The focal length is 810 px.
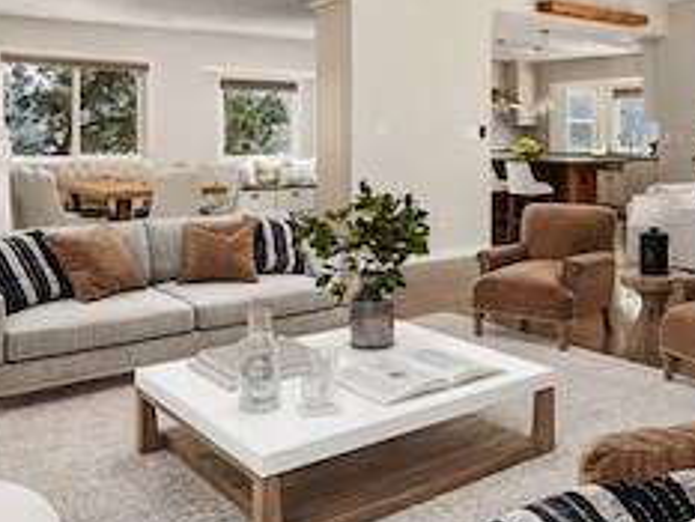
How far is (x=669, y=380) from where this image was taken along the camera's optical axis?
12.6 feet

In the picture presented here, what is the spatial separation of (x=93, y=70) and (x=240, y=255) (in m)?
5.79

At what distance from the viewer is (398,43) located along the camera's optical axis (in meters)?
6.68

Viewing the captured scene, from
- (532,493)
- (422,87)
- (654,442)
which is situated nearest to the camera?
(654,442)

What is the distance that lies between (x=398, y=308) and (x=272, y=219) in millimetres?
1098

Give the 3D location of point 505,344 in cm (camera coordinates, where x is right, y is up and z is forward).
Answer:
(93, -46, 463)

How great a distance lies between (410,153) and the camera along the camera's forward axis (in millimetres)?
6906

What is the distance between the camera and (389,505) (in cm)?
283

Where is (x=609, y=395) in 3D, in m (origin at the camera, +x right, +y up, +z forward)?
(1.24, -0.62, 3.74)

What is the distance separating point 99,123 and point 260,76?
6.39ft

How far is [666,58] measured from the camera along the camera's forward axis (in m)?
8.77

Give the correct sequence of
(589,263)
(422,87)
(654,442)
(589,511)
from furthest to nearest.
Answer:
(422,87) → (589,263) → (654,442) → (589,511)

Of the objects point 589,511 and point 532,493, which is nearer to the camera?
point 589,511

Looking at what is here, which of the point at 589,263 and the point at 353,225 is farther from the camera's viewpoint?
the point at 589,263

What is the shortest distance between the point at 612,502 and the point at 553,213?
3.74 metres

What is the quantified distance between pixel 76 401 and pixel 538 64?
9.79 m

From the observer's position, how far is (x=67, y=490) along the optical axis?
320 cm

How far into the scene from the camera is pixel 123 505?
10.0 feet

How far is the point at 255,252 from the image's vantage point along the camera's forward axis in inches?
193

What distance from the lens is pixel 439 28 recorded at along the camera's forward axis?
6890mm

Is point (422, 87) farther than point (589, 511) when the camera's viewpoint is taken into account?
Yes

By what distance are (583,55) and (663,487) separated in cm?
1082

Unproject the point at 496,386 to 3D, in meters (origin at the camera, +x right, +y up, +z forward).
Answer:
(0.56, -0.44, 2.97)
